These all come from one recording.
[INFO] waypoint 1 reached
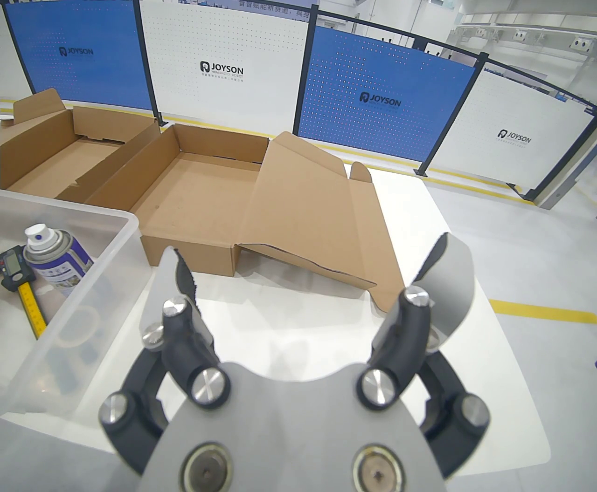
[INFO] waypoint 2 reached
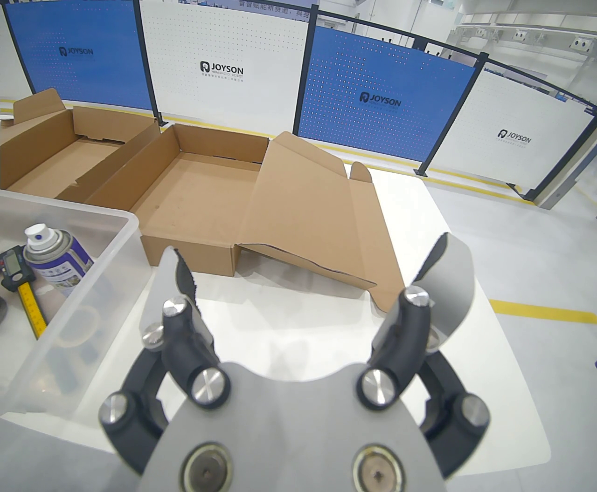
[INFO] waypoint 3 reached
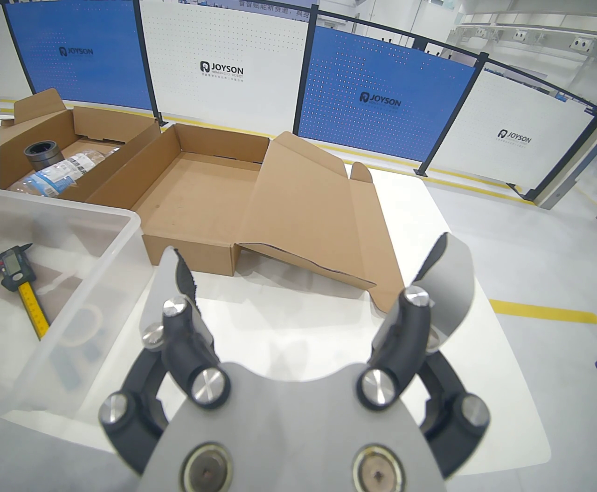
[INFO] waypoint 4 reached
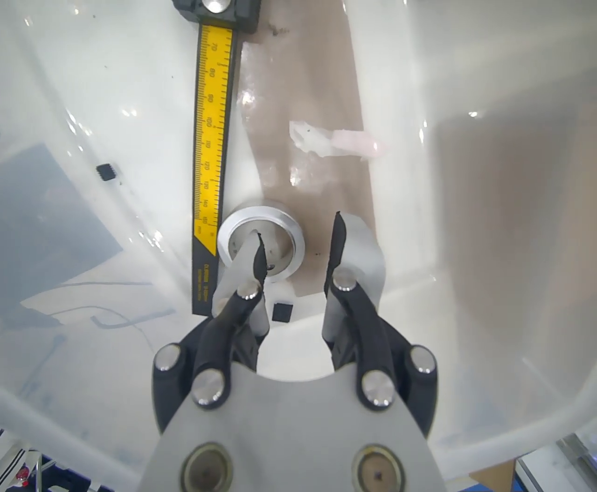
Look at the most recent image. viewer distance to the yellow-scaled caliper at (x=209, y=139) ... 0.10 m
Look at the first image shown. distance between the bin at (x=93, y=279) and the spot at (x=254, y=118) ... 2.54 m
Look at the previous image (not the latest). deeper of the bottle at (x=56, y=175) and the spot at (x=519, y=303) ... The spot at (x=519, y=303)
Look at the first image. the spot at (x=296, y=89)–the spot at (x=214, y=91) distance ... 0.82 m
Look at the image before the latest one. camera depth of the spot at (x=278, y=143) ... 0.49 m
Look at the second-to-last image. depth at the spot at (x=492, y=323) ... 0.33 m
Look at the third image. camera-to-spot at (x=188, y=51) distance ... 1.94 m
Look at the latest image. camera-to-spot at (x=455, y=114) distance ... 0.10 m
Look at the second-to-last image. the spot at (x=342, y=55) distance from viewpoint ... 1.88 m
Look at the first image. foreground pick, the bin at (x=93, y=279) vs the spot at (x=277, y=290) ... The bin at (x=93, y=279)
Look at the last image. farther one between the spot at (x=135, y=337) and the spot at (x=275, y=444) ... The spot at (x=135, y=337)
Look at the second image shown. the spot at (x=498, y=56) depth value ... 2.33 m
